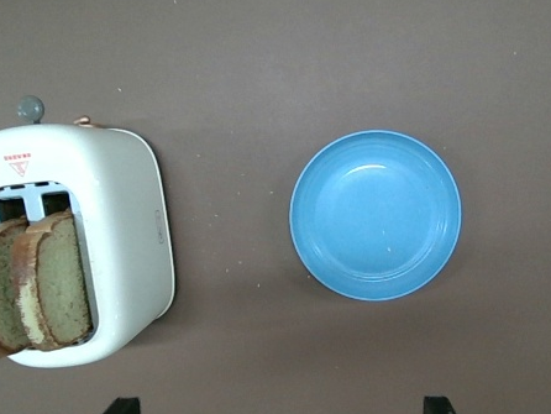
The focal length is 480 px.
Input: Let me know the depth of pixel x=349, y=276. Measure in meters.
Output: Depth: 0.568 meters.
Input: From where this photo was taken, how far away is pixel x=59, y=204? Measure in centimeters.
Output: Depth: 45.8 centimeters.
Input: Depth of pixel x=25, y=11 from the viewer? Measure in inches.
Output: Maybe 23.1 inches.
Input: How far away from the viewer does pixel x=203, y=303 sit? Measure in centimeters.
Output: About 60.0 centimeters.
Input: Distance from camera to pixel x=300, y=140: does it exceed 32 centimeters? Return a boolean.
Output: true
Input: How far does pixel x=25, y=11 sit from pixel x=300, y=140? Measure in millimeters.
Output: My estimate is 353 millimeters.
